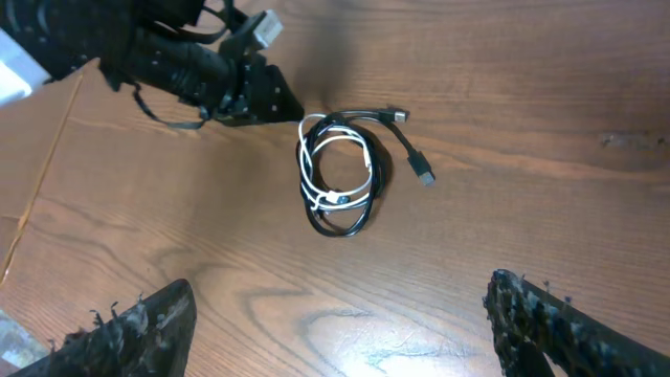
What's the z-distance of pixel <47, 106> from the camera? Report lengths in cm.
81.6 cm
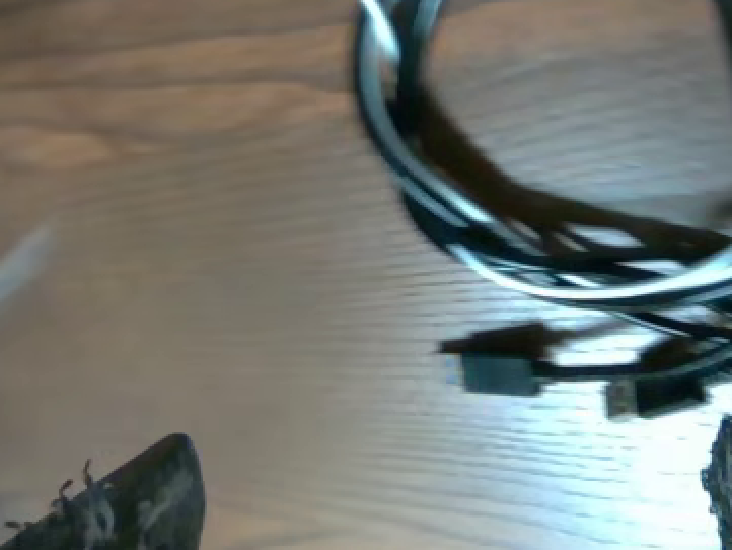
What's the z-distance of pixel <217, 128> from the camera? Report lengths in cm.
23.6 cm
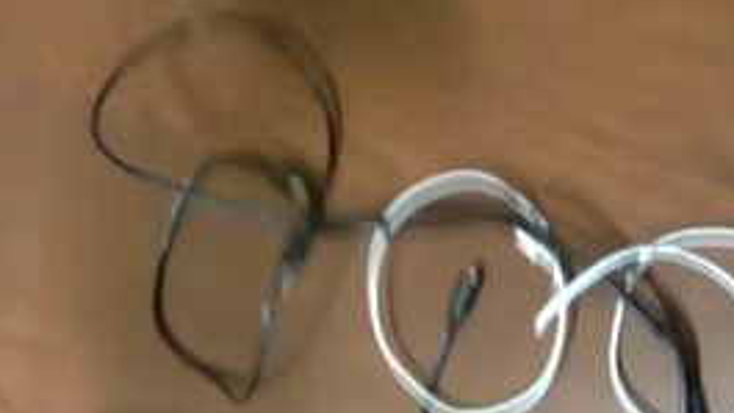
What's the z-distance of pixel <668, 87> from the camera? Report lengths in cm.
42.1 cm
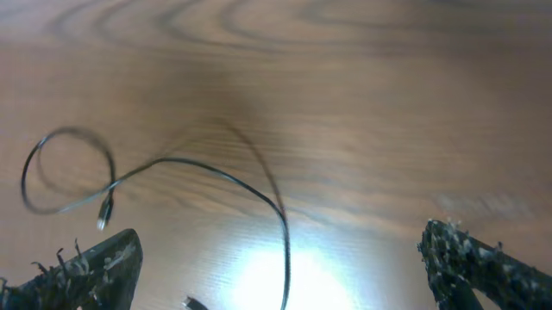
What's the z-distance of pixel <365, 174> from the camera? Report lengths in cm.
30.8 cm
